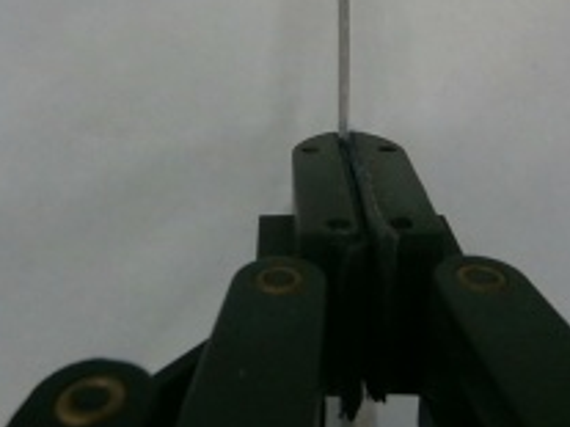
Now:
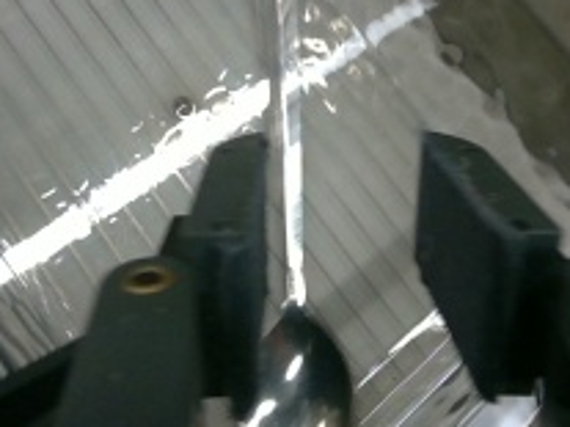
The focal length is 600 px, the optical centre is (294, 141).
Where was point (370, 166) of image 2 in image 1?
out of view
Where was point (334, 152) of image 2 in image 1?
out of view
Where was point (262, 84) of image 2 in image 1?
out of view
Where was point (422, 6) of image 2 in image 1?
out of view
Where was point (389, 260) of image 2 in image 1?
out of view
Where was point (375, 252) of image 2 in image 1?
out of view
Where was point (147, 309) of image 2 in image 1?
on the gripper
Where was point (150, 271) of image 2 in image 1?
on the gripper
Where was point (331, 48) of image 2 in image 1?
out of view
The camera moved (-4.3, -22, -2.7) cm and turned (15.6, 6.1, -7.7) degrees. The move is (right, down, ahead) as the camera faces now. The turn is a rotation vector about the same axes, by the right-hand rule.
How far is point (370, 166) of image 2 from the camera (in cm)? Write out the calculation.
Same point in image 1: out of view, so can't triangulate
Depth by eye ≈ 22.0 cm
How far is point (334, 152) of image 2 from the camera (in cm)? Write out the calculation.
Same point in image 1: out of view, so can't triangulate
Depth by eye ≈ 21.9 cm
